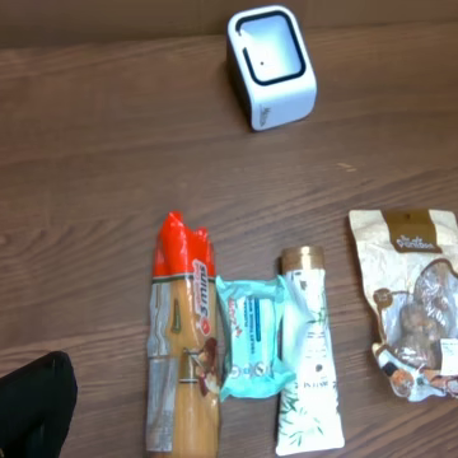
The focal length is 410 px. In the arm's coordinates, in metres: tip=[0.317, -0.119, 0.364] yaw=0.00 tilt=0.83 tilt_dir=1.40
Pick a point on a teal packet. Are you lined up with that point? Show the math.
Teal packet: pixel (255, 299)
Going straight down, the gripper lands at: (220, 382)
Offset right in the picture ~ 0.031 m
Offset up in the picture ~ 0.084 m
Picture right, in the arm's axes = (cos(yaw), sin(yaw)) = (cos(0.00), sin(0.00)) = (1.000, 0.000)
Picture up, in the arm's axes = (-sin(yaw), cos(yaw)) = (0.000, 1.000)
Move = offset right * picture right + offset up * picture up = 0.031 * (1.000, 0.000) + 0.084 * (0.000, 1.000) = (0.031, 0.084) m
New position = tip + move = (0.317, -0.119) + (0.031, 0.084) = (0.348, -0.035) m
Length of the move = sqrt(0.031**2 + 0.084**2) = 0.090 m
Lined up (within 0.02 m)? 0.090 >= 0.02, so no
